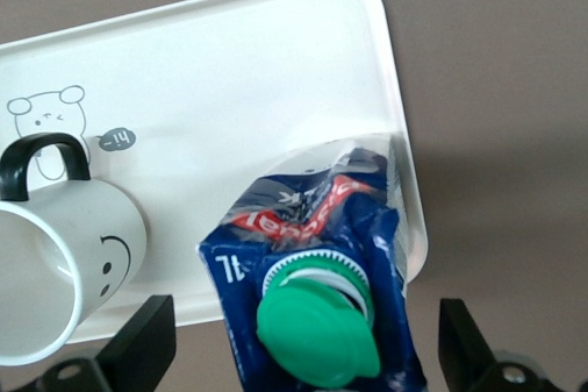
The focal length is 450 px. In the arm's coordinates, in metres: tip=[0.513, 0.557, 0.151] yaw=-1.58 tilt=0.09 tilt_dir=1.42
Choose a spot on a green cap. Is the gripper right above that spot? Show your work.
Green cap: pixel (316, 325)
Where the gripper would land: (311, 309)
Offset right in the picture ≈ 0.009 m
Offset up in the picture ≈ 0.019 m (measured in the arm's xy plane; from this camera angle, the point appears below the landing spot)
Picture right, in the arm's axes = (cos(yaw), sin(yaw)) = (cos(-1.58), sin(-1.58)) = (-0.009, -1.000)
Picture up, in the arm's axes = (-sin(yaw), cos(yaw)) = (1.000, -0.009)
Move = offset right × picture right + offset up × picture up = 0.009 × (-0.009, -1.000) + 0.019 × (1.000, -0.009) = (0.019, -0.009) m
New position = tip + move = (0.513, 0.557) + (0.019, -0.009) = (0.532, 0.548) m
Distance to move = √(0.019² + (-0.009)²) = 0.021 m
Lined up (within 0.02 m)? 0.021 ≥ 0.02, so no
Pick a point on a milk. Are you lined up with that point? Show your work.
Milk: pixel (316, 297)
Where the gripper would land: (311, 309)
Offset right in the picture ≈ 0.009 m
Offset up in the picture ≈ 0.026 m
Picture right, in the arm's axes = (cos(yaw), sin(yaw)) = (cos(-1.58), sin(-1.58)) = (-0.009, -1.000)
Picture up, in the arm's axes = (-sin(yaw), cos(yaw)) = (1.000, -0.009)
Move = offset right × picture right + offset up × picture up = 0.009 × (-0.009, -1.000) + 0.026 × (1.000, -0.009) = (0.026, -0.009) m
New position = tip + move = (0.513, 0.557) + (0.026, -0.009) = (0.539, 0.548) m
Distance to move = √(0.026² + (-0.009)²) = 0.028 m
Lined up (within 0.02 m)? 0.028 ≥ 0.02, so no
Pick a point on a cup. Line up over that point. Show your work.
Cup: pixel (48, 262)
Where the gripper would land: (311, 309)
Offset right in the picture ≈ -0.214 m
Offset up in the picture ≈ -0.039 m (measured in the arm's xy plane; from this camera angle, the point appears above the landing spot)
Picture right, in the arm's axes = (cos(yaw), sin(yaw)) = (cos(-1.58), sin(-1.58)) = (-0.009, -1.000)
Picture up, in the arm's axes = (-sin(yaw), cos(yaw)) = (1.000, -0.009)
Move = offset right × picture right + offset up × picture up = -0.214 × (-0.009, -1.000) + (-0.039) × (1.000, -0.009) = (-0.037, 0.214) m
New position = tip + move = (0.513, 0.557) + (-0.037, 0.214) = (0.476, 0.771) m
Distance to move = √((-0.037)² + 0.214²) = 0.217 m
Already lined up (within 0.02 m)? 0.217 ≥ 0.02, so no
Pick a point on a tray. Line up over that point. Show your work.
Tray: pixel (223, 63)
Where the gripper would land: (311, 309)
Offset right in the picture ≈ -0.080 m
Offset up in the picture ≈ 0.101 m
Picture right, in the arm's axes = (cos(yaw), sin(yaw)) = (cos(-1.58), sin(-1.58)) = (-0.009, -1.000)
Picture up, in the arm's axes = (-sin(yaw), cos(yaw)) = (1.000, -0.009)
Move = offset right × picture right + offset up × picture up = -0.080 × (-0.009, -1.000) + 0.101 × (1.000, -0.009) = (0.102, 0.079) m
New position = tip + move = (0.513, 0.557) + (0.102, 0.079) = (0.615, 0.636) m
Distance to move = √(0.102² + 0.079²) = 0.129 m
Already lined up (within 0.02 m)? 0.129 ≥ 0.02, so no
